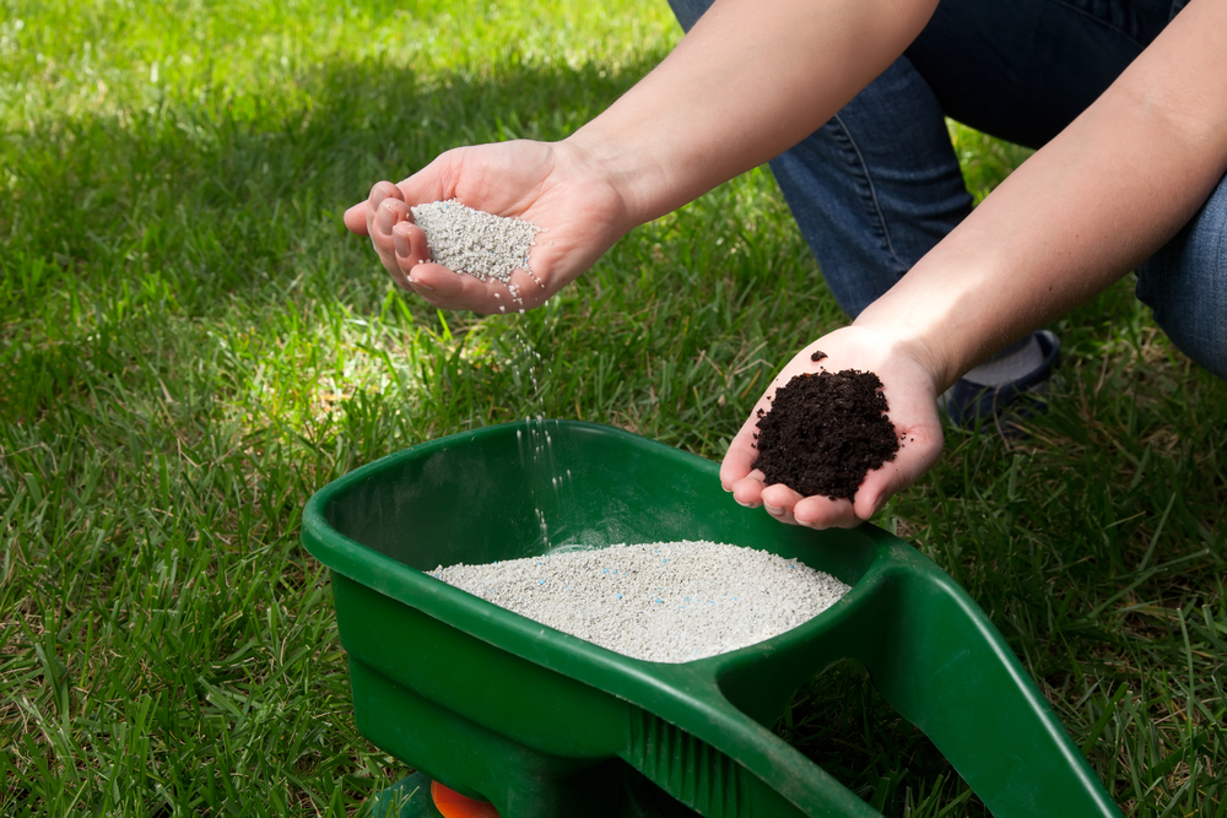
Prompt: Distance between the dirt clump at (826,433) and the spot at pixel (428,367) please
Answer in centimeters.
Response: About 44.8 cm

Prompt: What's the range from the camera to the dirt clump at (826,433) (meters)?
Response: About 0.785 m

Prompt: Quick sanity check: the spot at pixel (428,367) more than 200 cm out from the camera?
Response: No

